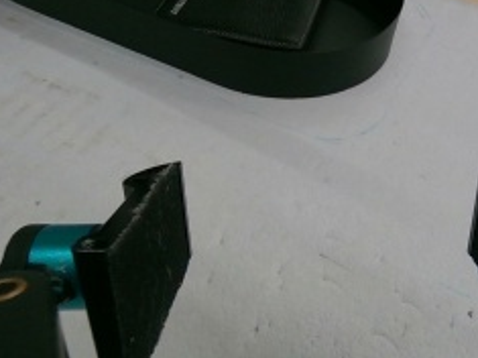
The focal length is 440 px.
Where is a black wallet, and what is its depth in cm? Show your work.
Location: (255, 7)
Edges: (159, 10), (318, 10)
Apparent span = 318 − 159 = 159 px
Actual span ≈ 9.6 cm
Depth = focal length × actual span ÷ apparent span = 440 × 9.6 ÷ 159 = 26.6 cm
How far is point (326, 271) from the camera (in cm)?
18.3
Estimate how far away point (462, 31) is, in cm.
30.9
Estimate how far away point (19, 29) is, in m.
0.263
